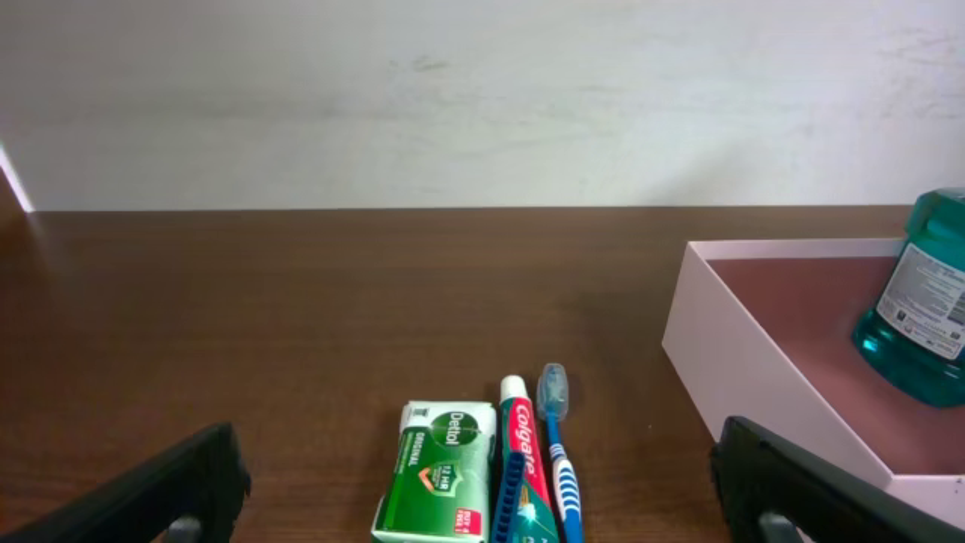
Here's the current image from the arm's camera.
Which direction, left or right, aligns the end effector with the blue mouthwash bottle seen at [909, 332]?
right

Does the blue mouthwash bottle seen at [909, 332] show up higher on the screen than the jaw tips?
yes

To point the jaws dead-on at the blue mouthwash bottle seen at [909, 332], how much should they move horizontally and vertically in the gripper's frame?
0.289 meters to the right, then 0.109 meters down

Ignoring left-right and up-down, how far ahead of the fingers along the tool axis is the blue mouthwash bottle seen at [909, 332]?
0.207 meters

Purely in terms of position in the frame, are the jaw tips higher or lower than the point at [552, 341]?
lower

